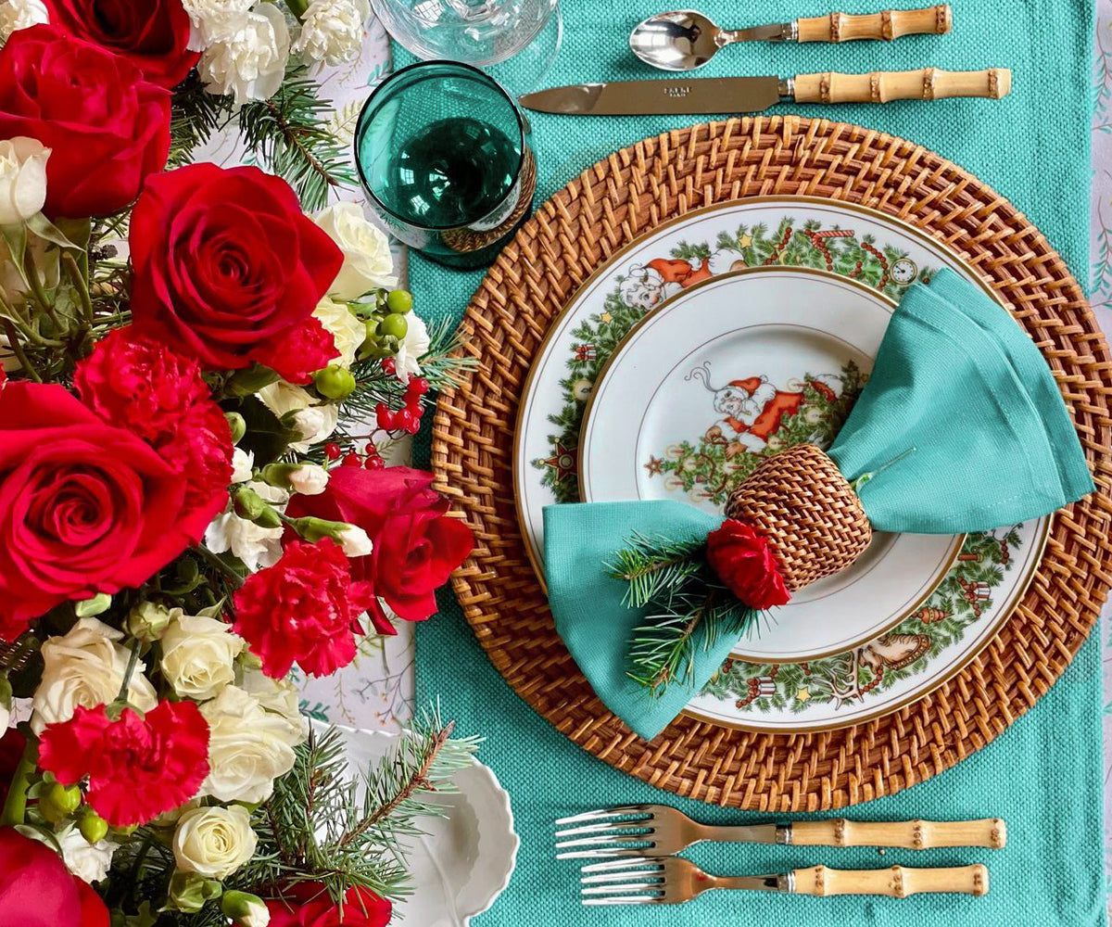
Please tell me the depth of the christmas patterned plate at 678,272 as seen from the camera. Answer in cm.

The depth is 74.1cm.

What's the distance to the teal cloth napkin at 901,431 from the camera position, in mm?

Roughly 706mm.

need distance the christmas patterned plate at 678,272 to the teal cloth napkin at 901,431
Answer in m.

I get 0.136m.

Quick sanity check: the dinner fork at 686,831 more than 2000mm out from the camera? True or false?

false

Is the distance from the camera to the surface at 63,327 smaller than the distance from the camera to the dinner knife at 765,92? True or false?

true

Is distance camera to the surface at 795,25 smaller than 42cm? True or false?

false

